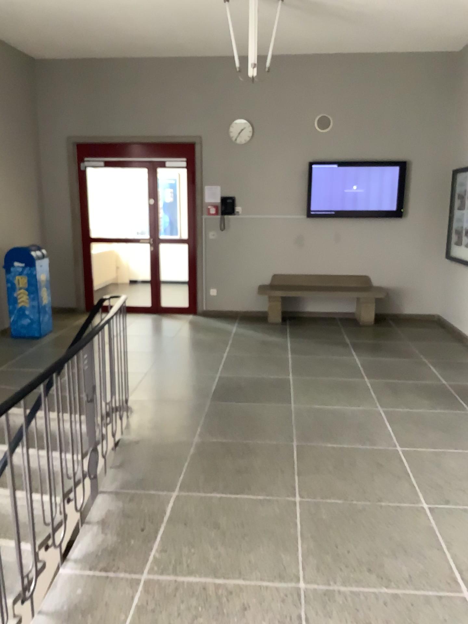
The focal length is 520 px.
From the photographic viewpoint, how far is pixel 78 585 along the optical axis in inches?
87.4

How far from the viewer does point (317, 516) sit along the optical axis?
2715 mm

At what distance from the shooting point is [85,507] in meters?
2.74

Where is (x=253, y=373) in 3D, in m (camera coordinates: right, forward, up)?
(0.19, 4.95, -0.64)

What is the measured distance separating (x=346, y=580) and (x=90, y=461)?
4.74ft

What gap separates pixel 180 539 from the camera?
2.54 meters

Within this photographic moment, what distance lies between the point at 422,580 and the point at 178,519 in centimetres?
119

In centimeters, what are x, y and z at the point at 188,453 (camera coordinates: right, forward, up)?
(-30, 340, -96)

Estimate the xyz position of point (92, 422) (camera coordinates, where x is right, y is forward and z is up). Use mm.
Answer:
(-789, 2938, -655)

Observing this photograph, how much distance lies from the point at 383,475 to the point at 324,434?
62cm

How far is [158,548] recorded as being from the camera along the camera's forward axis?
2469mm

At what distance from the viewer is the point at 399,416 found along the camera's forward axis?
3.96 metres

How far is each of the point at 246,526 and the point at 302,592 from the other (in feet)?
1.65

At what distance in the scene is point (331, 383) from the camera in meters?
4.66

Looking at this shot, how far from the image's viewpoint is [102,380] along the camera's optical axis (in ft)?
11.0

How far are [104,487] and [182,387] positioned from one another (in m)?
1.68

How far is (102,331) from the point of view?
3.73 meters
